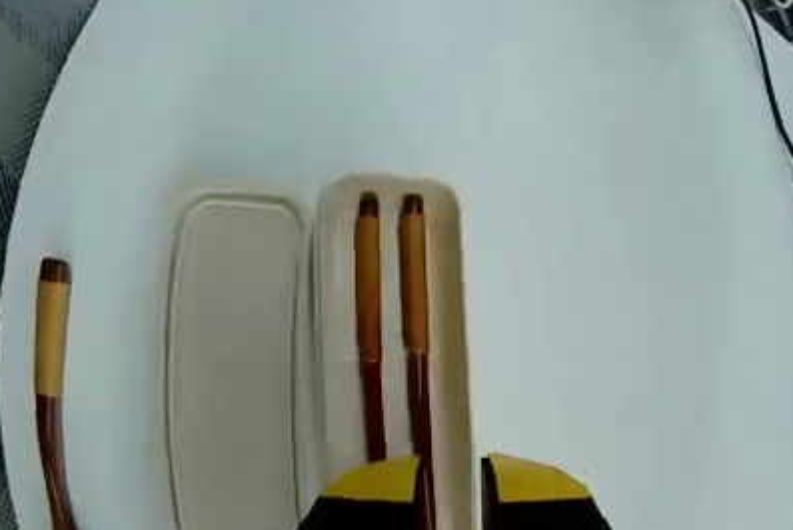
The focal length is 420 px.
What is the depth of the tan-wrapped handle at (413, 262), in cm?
16.3
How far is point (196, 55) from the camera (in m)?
0.16
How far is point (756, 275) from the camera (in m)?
0.25
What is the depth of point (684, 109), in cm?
25.4
